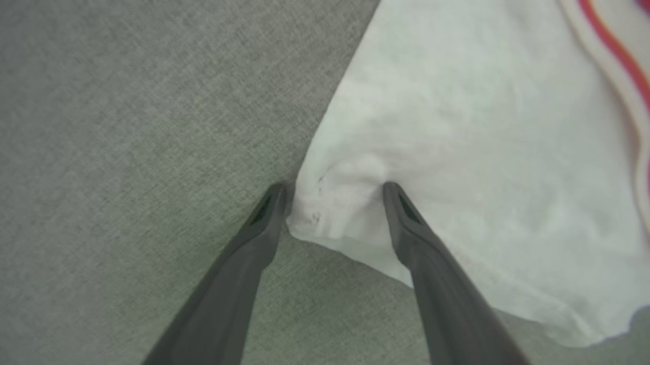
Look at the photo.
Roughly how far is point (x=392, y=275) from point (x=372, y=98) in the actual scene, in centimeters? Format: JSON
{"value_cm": 6.9}
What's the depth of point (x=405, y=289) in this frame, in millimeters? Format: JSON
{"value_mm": 100}
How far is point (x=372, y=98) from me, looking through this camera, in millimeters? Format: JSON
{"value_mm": 82}
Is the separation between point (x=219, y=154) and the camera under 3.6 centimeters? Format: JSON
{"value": false}
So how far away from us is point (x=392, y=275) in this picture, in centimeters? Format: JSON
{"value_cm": 9.8}
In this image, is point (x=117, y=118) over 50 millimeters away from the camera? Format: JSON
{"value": true}
